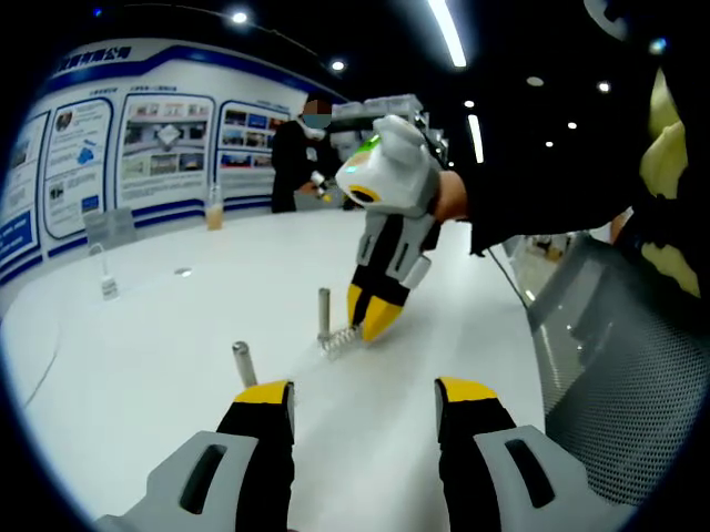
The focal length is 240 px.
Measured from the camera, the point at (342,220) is 109 centimeters away.
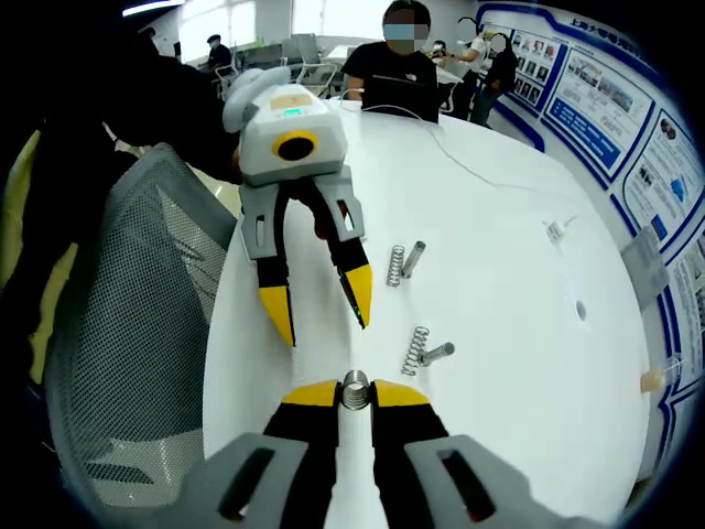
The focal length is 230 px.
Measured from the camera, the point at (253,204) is 16 centimeters away.
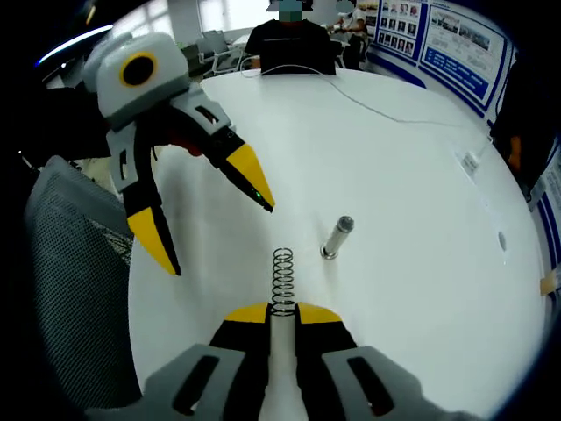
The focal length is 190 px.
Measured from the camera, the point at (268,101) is 32 centimeters away.
